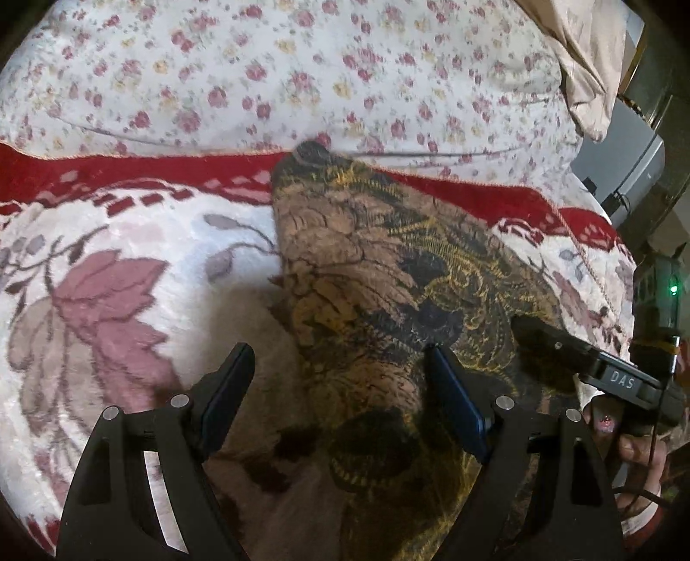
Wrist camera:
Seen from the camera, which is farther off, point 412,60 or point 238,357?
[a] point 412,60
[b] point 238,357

a

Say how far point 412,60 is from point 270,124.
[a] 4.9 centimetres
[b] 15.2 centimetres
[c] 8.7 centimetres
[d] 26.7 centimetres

d

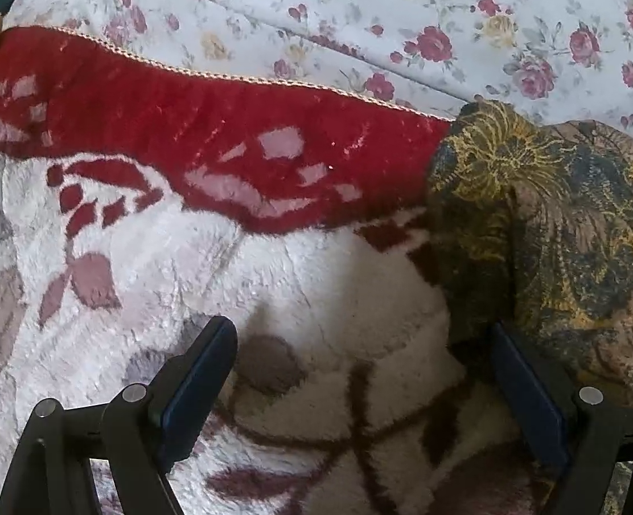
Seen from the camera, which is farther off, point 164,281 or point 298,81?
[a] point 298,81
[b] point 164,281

a

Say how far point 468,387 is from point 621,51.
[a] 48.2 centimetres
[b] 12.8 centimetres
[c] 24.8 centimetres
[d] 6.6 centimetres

c

